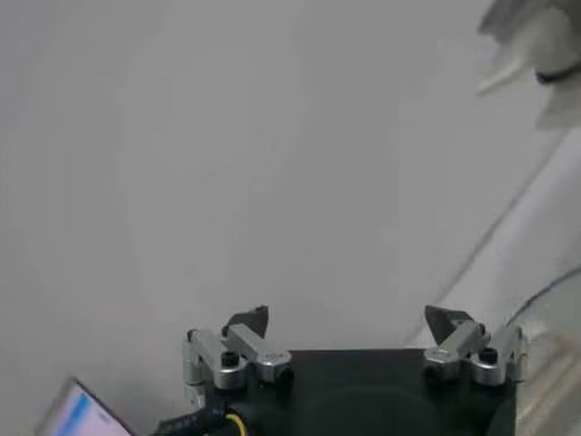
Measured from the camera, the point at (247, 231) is 26.8in away.
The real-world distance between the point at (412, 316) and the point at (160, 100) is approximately 22.2in.
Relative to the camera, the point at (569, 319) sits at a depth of 13.0in.
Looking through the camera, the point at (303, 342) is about 27.1in away.
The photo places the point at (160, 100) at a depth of 26.8in.
